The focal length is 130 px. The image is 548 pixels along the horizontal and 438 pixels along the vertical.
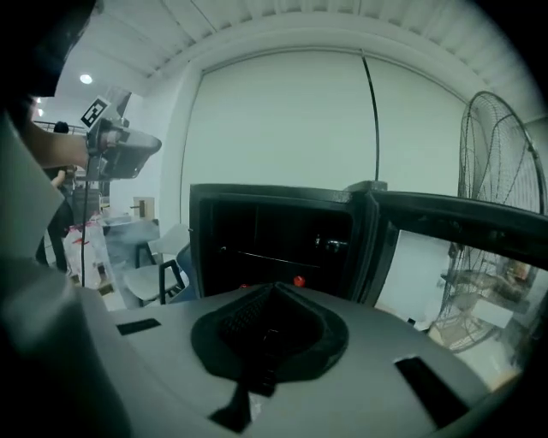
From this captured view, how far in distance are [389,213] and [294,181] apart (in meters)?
0.790

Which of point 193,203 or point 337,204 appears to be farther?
point 193,203

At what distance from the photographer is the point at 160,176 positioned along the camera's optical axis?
92.0cm

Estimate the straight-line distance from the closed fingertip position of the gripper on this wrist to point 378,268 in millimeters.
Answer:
138

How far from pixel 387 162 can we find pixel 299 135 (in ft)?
2.138

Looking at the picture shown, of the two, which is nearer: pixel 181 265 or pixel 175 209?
pixel 181 265

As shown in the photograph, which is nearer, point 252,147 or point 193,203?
point 193,203

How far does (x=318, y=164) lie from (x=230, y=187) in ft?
2.486

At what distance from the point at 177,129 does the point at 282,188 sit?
149.3 centimetres

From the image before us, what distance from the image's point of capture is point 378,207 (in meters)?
0.126

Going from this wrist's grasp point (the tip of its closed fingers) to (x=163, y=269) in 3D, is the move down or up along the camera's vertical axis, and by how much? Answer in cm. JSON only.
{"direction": "down", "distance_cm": 24.9}

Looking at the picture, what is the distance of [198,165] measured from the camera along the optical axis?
1.049 metres

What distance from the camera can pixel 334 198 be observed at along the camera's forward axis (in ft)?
0.613

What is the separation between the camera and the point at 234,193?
0.754 ft

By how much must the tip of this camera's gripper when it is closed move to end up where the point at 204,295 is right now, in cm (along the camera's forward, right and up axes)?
(18.5, -18.4, -15.3)

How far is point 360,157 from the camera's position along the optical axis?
73.6cm

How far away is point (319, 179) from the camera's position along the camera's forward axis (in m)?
0.824

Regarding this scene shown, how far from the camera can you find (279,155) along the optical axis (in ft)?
2.841

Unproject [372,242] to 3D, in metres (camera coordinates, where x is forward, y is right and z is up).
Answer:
(0.131, 0.116, -0.028)

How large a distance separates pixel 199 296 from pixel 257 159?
2.960 ft

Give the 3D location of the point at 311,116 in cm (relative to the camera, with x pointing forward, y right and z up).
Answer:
(77.3, 25.9, 74.0)

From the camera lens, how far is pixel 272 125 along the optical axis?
0.846 meters

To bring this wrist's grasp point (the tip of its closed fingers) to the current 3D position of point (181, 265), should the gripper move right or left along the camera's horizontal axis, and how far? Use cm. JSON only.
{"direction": "left", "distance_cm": 56.1}

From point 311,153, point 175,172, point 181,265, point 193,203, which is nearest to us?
point 193,203

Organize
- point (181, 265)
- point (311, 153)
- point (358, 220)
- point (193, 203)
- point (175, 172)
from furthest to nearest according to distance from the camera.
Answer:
1. point (175, 172)
2. point (311, 153)
3. point (181, 265)
4. point (193, 203)
5. point (358, 220)

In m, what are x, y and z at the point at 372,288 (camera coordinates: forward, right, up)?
(0.137, 0.129, -0.094)

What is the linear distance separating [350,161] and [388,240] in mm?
843
